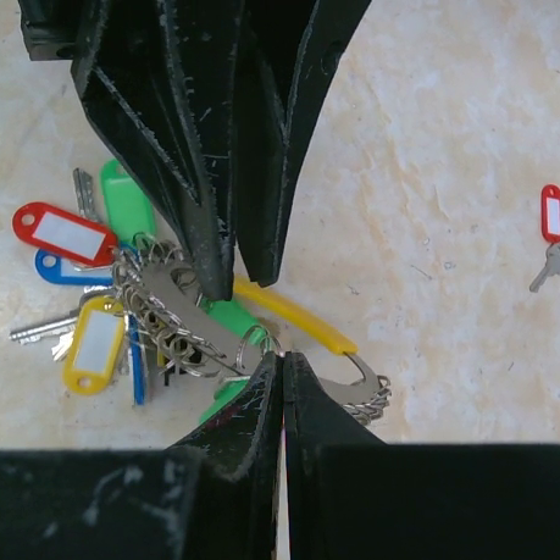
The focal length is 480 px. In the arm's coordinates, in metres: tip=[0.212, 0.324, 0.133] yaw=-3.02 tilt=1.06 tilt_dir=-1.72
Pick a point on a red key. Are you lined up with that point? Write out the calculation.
Red key: at (45, 226)
Going straight down, the gripper lands at: (246, 360)
Gap right in the picture ≈ -0.074 m
Gap up in the picture ≈ 0.063 m
Picture right, in the arm's axes = (cos(yaw), sin(yaw)) = (cos(-3.02), sin(-3.02)) = (-0.993, -0.121)
Picture up, in the arm's axes = (-sin(yaw), cos(yaw)) = (0.121, -0.993)
Move = gap right · picture right + gap up · picture up = -0.074 · (-0.993, -0.121) + 0.063 · (0.121, -0.993) = (0.081, -0.054) m
New position = tip + move = (0.212, 0.324) + (0.081, -0.054) = (0.293, 0.270) m
Length of the move = √(0.081² + (-0.054)²) = 0.097 m
Lined up (within 0.02 m)? 0.097 ≥ 0.02, so no
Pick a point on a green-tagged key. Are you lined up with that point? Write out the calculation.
Green-tagged key: at (129, 208)
Going straight down, the gripper lands at: (246, 360)
Gap right in the picture ≈ -0.036 m
Gap up in the picture ≈ 0.076 m
Picture right, in the arm's axes = (cos(yaw), sin(yaw)) = (cos(-3.02), sin(-3.02)) = (-0.993, -0.121)
Picture up, in the arm's axes = (-sin(yaw), cos(yaw)) = (0.121, -0.993)
Move = gap right · picture right + gap up · picture up = -0.036 · (-0.993, -0.121) + 0.076 · (0.121, -0.993) = (0.045, -0.071) m
New position = tip + move = (0.212, 0.324) + (0.045, -0.071) = (0.257, 0.253) m
Length of the move = √(0.045² + (-0.071)²) = 0.084 m
Lined up (within 0.02 m)? 0.084 ≥ 0.02, so no
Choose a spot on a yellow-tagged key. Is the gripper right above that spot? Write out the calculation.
Yellow-tagged key: at (88, 369)
Going straight down, the gripper lands at: (246, 360)
Gap right in the picture ≈ -0.051 m
Gap up in the picture ≈ -0.005 m
Picture right, in the arm's axes = (cos(yaw), sin(yaw)) = (cos(-3.02), sin(-3.02)) = (-0.993, -0.121)
Picture up, in the arm's axes = (-sin(yaw), cos(yaw)) = (0.121, -0.993)
Move = gap right · picture right + gap up · picture up = -0.051 · (-0.993, -0.121) + (-0.005) · (0.121, -0.993) = (0.050, 0.011) m
New position = tip + move = (0.212, 0.324) + (0.050, 0.011) = (0.262, 0.335) m
Length of the move = √(0.050² + 0.011²) = 0.051 m
Lined up (within 0.02 m)? 0.051 ≥ 0.02, so no
